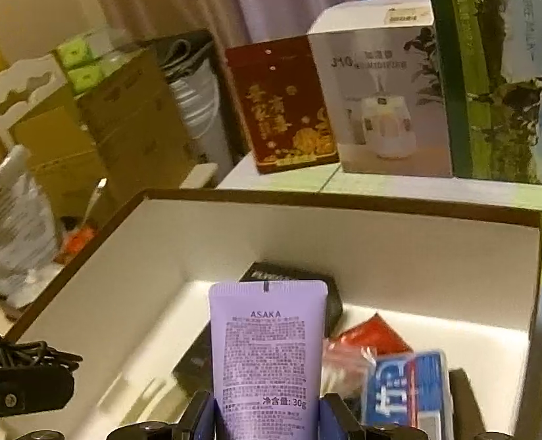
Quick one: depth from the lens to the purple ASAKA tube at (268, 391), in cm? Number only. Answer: 13.1
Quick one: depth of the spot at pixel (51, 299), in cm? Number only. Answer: 35.9
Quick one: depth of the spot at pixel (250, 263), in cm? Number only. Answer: 43.6
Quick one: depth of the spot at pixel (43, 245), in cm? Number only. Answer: 108.8
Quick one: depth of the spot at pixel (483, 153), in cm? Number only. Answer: 48.5
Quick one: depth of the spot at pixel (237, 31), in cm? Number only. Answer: 152.3
